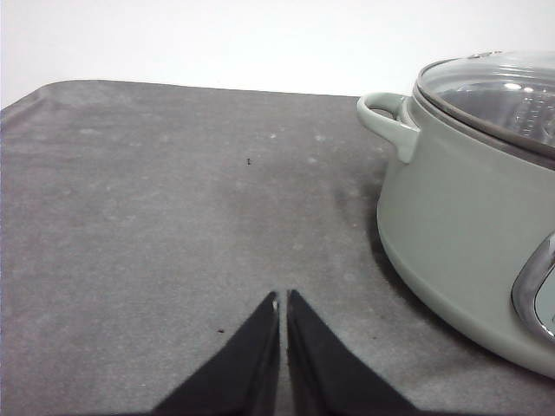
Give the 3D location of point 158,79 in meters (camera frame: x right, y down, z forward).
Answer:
(-0.230, -0.226, 0.698)

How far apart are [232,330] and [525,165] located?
19.4 cm

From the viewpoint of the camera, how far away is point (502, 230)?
20.4cm

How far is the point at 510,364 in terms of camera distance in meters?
0.251

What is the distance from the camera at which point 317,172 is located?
18.16 inches

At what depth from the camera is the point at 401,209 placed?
272 millimetres

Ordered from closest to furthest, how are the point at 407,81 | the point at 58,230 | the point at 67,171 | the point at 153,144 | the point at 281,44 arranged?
the point at 58,230 < the point at 67,171 < the point at 153,144 < the point at 281,44 < the point at 407,81

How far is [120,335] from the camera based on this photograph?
251mm

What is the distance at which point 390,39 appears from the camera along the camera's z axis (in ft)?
2.228

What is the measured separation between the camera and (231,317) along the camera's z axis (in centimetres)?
26.9

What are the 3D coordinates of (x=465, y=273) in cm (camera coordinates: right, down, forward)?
(10.2, 3.8, 22.9)

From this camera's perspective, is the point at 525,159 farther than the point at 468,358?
No

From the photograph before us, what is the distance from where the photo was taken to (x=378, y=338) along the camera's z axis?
263mm

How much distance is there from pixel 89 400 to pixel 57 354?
0.042m

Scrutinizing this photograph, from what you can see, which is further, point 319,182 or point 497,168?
point 319,182

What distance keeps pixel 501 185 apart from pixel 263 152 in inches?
13.10

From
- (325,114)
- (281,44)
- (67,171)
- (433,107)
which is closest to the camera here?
(433,107)

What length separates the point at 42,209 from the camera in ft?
1.179

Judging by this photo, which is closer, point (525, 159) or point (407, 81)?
point (525, 159)

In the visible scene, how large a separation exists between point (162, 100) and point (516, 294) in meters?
0.580

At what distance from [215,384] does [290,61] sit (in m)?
0.680

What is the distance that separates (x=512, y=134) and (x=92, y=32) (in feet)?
2.233

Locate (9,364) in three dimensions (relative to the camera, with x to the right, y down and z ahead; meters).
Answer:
(-0.162, 0.091, 0.228)
